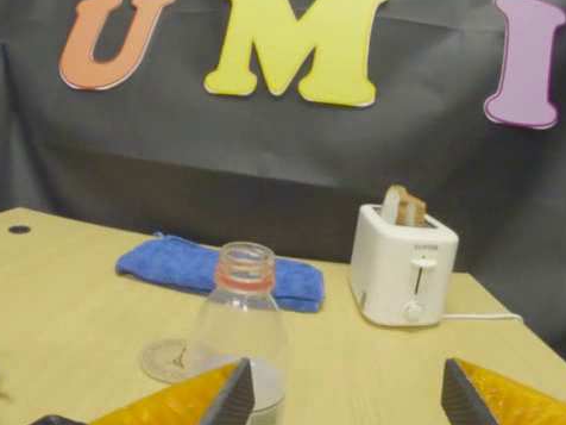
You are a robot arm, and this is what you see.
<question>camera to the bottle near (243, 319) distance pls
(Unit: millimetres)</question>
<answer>189</answer>
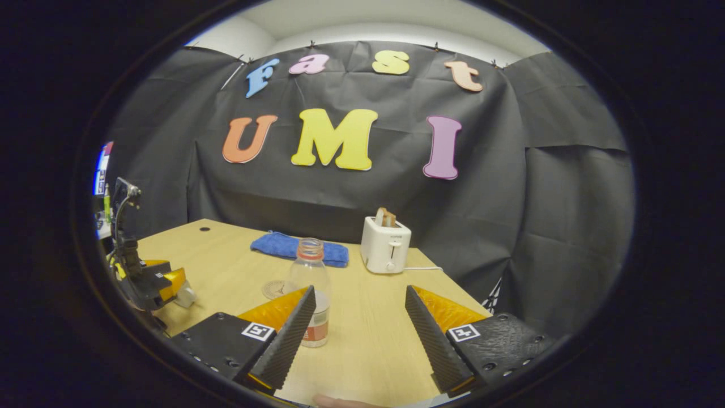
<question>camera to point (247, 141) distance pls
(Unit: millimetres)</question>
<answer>765</answer>
